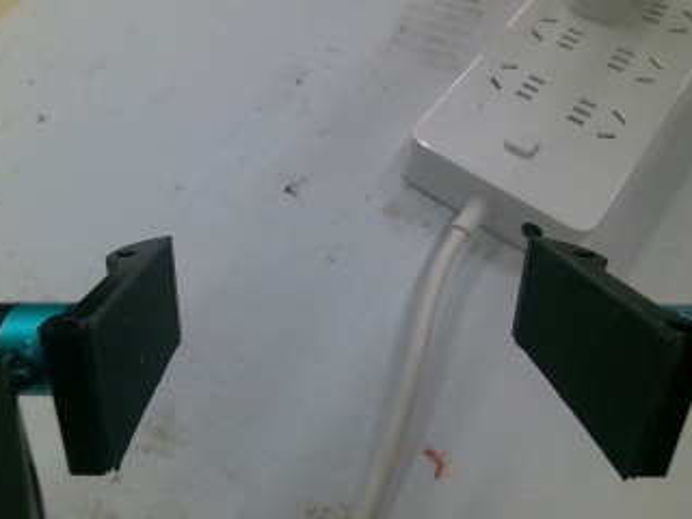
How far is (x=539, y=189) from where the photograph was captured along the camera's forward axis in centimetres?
20.2

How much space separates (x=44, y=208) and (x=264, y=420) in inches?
6.20

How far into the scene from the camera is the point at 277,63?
0.28m

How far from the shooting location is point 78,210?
0.23 m

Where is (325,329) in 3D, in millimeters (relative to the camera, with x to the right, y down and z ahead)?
(-9, 30, 202)

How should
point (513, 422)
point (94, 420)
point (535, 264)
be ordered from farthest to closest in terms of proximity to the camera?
1. point (513, 422)
2. point (535, 264)
3. point (94, 420)

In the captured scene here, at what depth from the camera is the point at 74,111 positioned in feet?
0.84

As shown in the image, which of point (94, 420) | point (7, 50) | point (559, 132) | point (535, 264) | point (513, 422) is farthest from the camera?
point (7, 50)

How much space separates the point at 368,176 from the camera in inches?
9.42

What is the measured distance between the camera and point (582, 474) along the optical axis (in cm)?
18.0

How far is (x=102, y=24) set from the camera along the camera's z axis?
0.29 metres

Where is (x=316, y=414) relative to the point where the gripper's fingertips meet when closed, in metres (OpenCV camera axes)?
(-0.011, 0.054, 0.072)

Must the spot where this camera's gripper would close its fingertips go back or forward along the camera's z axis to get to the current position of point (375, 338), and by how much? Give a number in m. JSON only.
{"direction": "forward", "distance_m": 0.087}

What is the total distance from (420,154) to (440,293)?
0.06m

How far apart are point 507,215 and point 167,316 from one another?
0.16 metres

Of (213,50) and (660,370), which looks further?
(213,50)

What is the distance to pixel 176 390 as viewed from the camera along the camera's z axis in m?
0.19

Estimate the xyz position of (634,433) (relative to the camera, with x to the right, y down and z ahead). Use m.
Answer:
(0.045, 0.028, 0.078)

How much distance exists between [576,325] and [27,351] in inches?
3.82

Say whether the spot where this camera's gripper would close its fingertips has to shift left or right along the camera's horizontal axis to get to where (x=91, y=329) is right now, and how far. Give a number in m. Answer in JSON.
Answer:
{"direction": "left", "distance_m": 0.038}

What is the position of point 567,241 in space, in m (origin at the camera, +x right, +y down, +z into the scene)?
(0.090, -0.007, 0.200)

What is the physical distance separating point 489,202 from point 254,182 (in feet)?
0.37

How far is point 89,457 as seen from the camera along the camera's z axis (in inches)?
2.82

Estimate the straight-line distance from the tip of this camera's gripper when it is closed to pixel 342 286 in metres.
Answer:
0.10

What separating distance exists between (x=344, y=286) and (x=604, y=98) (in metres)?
0.15

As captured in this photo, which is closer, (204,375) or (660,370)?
(660,370)

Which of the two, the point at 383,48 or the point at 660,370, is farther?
the point at 383,48
